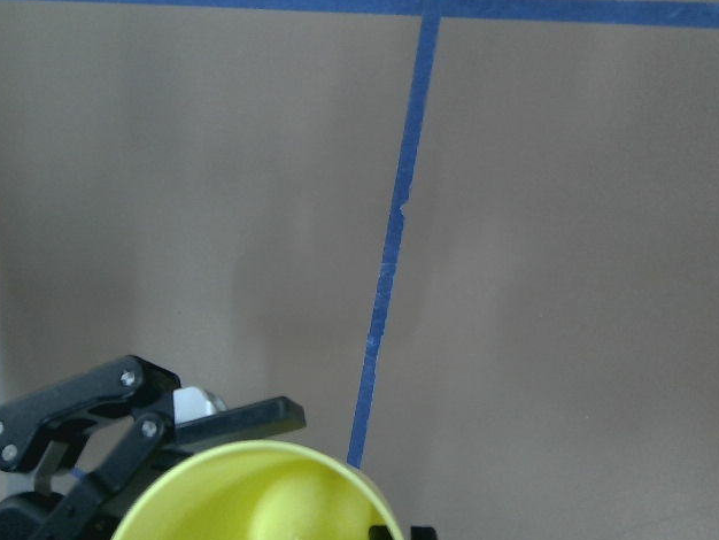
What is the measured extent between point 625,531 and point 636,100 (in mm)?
209

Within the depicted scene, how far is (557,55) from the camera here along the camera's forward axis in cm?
24.9

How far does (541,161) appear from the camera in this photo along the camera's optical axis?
25.9cm

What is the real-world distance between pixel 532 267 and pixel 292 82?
173mm

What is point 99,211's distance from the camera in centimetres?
40.4

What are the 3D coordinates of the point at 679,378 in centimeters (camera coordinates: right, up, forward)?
(14.8, -5.0, 24.7)

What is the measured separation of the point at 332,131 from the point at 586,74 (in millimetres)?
135

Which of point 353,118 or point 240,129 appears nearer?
point 353,118

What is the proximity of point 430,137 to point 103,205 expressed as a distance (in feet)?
0.855

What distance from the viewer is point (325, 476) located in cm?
20.6

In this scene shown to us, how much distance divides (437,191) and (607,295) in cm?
9.9

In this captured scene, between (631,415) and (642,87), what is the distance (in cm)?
15.3

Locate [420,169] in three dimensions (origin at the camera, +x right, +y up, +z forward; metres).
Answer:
(0.033, 0.054, 0.287)

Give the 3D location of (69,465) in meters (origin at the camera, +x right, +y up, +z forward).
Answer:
(-0.107, -0.073, 0.196)

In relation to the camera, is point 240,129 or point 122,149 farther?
point 122,149

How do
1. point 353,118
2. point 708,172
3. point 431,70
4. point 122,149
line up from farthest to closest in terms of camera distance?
1. point 122,149
2. point 353,118
3. point 431,70
4. point 708,172

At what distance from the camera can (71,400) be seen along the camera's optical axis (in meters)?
0.183

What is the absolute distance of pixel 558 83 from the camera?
25.1 cm

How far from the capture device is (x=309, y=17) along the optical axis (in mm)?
303

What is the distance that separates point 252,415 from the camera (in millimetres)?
183

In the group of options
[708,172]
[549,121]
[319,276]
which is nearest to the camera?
[708,172]

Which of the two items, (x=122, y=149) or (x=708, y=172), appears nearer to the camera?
(x=708, y=172)

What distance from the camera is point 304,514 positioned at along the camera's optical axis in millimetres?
208
